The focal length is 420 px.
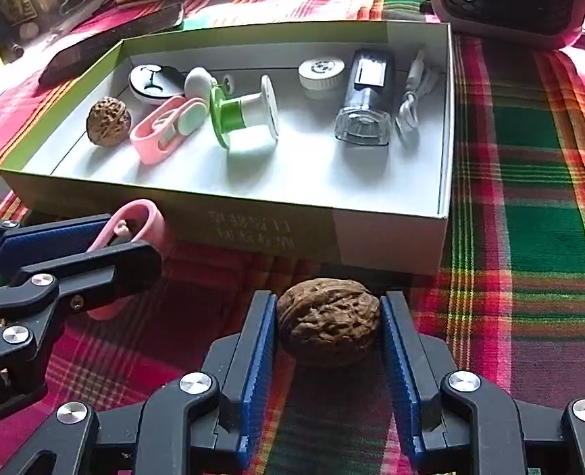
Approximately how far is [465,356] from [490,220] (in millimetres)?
63

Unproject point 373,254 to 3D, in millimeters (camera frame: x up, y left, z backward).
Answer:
(-6, -29, -150)

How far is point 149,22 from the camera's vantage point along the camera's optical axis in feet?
1.176

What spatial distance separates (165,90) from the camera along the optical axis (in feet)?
0.815

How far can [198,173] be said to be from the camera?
21.2 centimetres

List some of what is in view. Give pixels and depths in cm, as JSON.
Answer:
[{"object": "walnut", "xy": [328, 320], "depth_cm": 10.7}]

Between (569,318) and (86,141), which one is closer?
(569,318)

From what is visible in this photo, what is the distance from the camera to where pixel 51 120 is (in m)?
0.231

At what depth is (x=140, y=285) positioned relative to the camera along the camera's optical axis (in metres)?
0.142

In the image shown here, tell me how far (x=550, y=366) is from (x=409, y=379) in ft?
0.255

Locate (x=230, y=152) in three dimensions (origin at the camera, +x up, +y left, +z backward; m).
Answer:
(0.045, 0.033, -0.218)

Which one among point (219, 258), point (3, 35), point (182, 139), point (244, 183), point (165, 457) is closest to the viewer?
point (165, 457)

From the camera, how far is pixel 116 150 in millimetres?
241

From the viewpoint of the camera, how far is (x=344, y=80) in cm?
23.1

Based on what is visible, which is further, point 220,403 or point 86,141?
point 86,141

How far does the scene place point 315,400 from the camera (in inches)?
5.29

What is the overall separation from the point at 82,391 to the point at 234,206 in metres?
0.102

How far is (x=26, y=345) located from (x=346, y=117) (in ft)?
0.538
